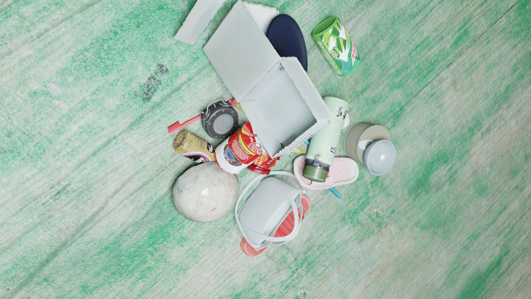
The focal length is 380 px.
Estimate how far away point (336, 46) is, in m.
0.99
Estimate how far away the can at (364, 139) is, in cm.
116.2
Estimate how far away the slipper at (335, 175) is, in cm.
111.5
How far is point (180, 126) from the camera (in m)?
0.95
